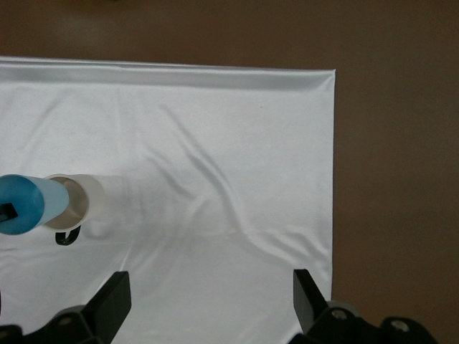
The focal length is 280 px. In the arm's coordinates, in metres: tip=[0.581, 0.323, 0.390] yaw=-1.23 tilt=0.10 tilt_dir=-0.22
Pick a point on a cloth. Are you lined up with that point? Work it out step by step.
Cloth: at (211, 158)
Going straight down, the gripper lands at: (213, 197)
Offset right in the picture ≈ -0.003 m
Offset up in the picture ≈ 0.078 m
Picture right, in the arm's axes = (cos(yaw), sin(yaw)) = (cos(-1.23), sin(-1.23)) = (0.334, -0.942)
Picture up, in the arm's axes = (-sin(yaw), cos(yaw)) = (0.942, 0.334)
Move = offset right × picture right + offset up × picture up = -0.003 × (0.334, -0.942) + 0.078 × (0.942, 0.334) = (0.072, 0.029) m
New position = tip + move = (0.581, 0.323) + (0.072, 0.029) = (0.653, 0.352) m
Distance to move = √(0.072² + 0.029²) = 0.078 m
Lined up (within 0.02 m)? 0.078 ≥ 0.02, so no
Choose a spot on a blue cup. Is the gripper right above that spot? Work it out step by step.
Blue cup: at (32, 201)
Going straight down, the gripper lands at: (213, 197)
Offset right in the picture ≈ -0.200 m
Offset up in the picture ≈ 0.028 m
Picture right, in the arm's axes = (cos(yaw), sin(yaw)) = (cos(-1.23), sin(-1.23)) = (0.334, -0.942)
Picture up, in the arm's axes = (-sin(yaw), cos(yaw)) = (0.942, 0.334)
Move = offset right × picture right + offset up × picture up = -0.200 × (0.334, -0.942) + 0.028 × (0.942, 0.334) = (-0.040, 0.198) m
New position = tip + move = (0.581, 0.323) + (-0.040, 0.198) = (0.541, 0.521) m
Distance to move = √((-0.040)² + 0.198²) = 0.202 m
Lined up (within 0.02 m)? 0.202 ≥ 0.02, so no
